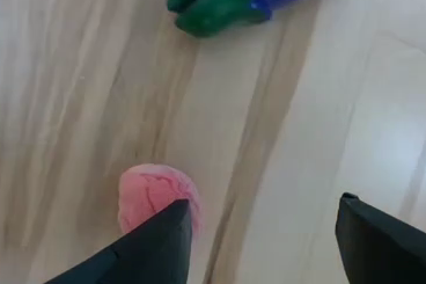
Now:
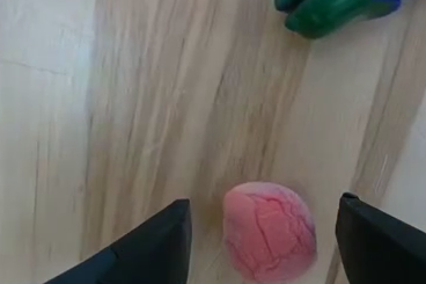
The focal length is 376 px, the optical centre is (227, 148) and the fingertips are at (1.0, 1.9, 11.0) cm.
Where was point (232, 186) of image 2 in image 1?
[127, 167]
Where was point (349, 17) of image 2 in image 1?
[229, 23]
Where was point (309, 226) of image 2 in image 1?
[195, 202]
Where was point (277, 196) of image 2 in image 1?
[168, 176]
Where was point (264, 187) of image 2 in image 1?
[157, 168]
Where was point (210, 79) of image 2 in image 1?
[107, 67]
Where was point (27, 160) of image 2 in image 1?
out of view
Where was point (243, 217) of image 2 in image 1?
[136, 194]
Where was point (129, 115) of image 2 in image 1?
[25, 97]
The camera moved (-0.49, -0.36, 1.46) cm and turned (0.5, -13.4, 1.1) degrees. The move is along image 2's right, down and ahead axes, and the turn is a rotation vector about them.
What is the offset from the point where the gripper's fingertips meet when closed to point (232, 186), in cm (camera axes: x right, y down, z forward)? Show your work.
Match in image 1: (127, 167)
Lens distortion: small
With the camera's turn undone = (127, 167) rotated by (-0.5, 13.4, -1.1) degrees = (218, 171)
Shift in y = 171 - 186 = -15 px
Pixels from centre = 171 - 148 = 23 px
Depth = (focal length · move down - pixels from centre · move ahead) / shift = (376 · (-0.36) - 23 · 1.46) / (-15) = (-135.36 - 33.58) / (-15) = -168.94 / (-15) = 11.3 cm
Right of the camera = (x - centre x) · depth / focal length = (232 - 227) · 11.3 / 376 = 0.2 cm
Down from the camera = (y - centre y) · depth / focal length = (186 - 148) · 11.3 / 376 = 1.1 cm
From the fingertips = (right, down, depth) - fingertips = (0.2, 1.1, 11.3) - (1.0, 1.9, 11.0) = (-0.8, -0.8, 0.3) cm
If I closed now, would that point be between the fingertips? maybe
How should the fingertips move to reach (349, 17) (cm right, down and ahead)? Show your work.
Match in image 1: (229, 23)
Lens distortion: small
With the camera's turn undone = (229, 23) rotated by (-0.5, 13.4, -1.1) degrees = (316, 22)
Shift in x = 316 - 349 = -33 px
Pixels from centre = 316 - 227 = 89 px
Depth = (focal length · move right - pixels from centre · move ahead) / shift = (376 · (-0.49) - 89 · 1.46) / (-33) = (-184.24 - 129.94) / (-33) = -314.18 / (-33) = 9.5 cm
Right of the camera = (x - centre x) · depth / focal length = (349 - 227) · 9.5 / 376 = 3.1 cm
Down from the camera = (y - centre y) · depth / focal length = (17 - 148) · 9.5 / 376 = -3.3 cm
From the fingertips = (right, down, depth) - fingertips = (3.1, -3.3, 9.5) - (1.0, 1.9, 11.0) = (2.1, -5.2, -1.5) cm
If I closed now, would that point be between the fingertips? no
